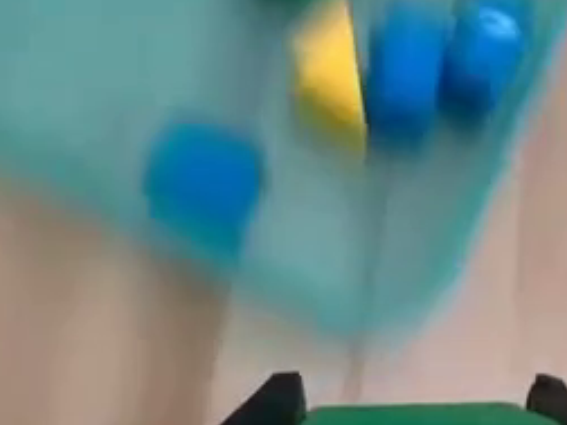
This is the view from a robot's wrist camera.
Query: What width must the gripper clear to close on the small blue block seen at (205, 167)? Answer in a sentence.
Result: My estimate is 3.5 cm.
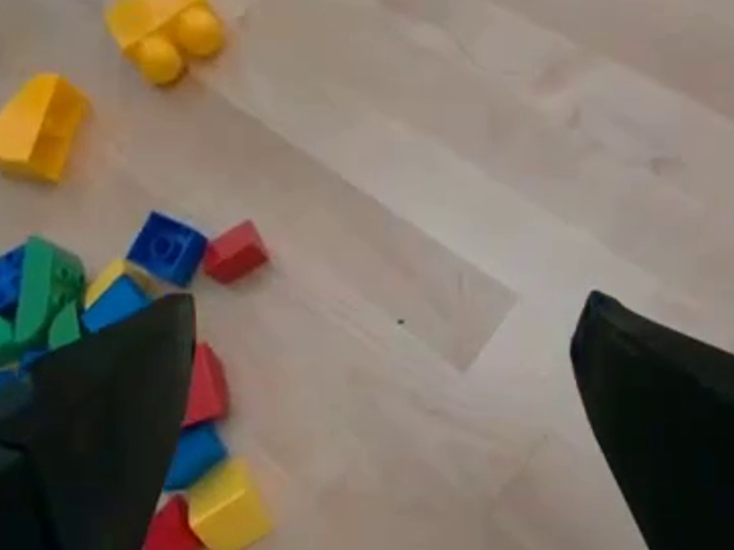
Query: What width must the gripper clear to close on the blue block seen at (166, 251)? Answer in a sentence.
Result: My estimate is 3.7 cm.
